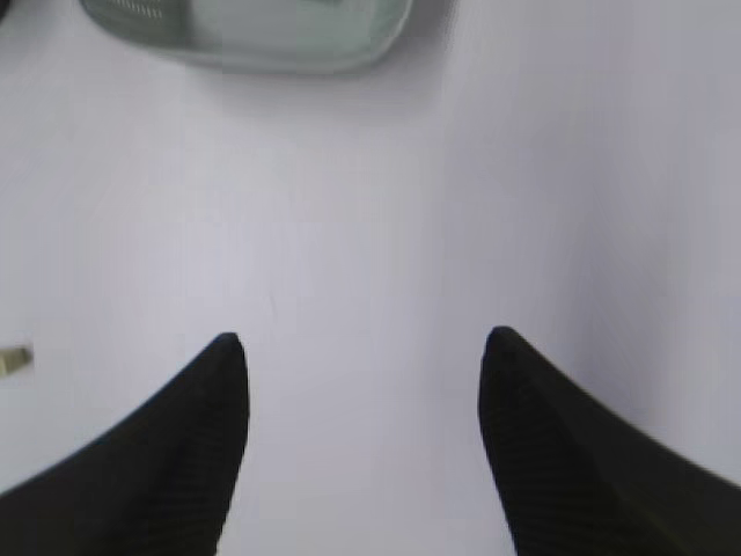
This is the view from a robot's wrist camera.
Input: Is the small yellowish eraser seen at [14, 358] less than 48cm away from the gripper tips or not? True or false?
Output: True.
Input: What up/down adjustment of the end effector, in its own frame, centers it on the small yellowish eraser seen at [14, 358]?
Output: Down by 12.0cm.
